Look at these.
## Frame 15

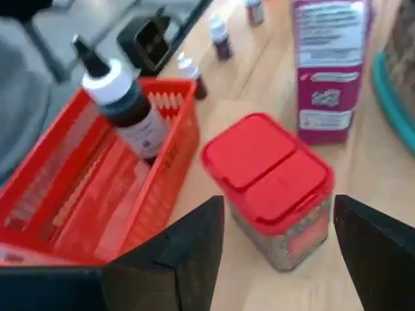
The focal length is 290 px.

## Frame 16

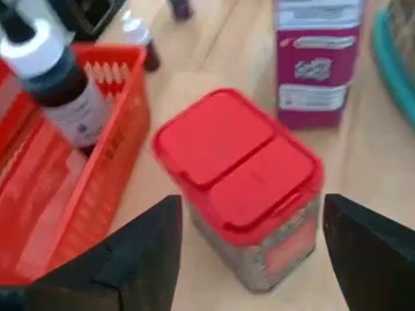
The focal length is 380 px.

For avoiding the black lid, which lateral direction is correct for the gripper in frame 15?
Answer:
Right.
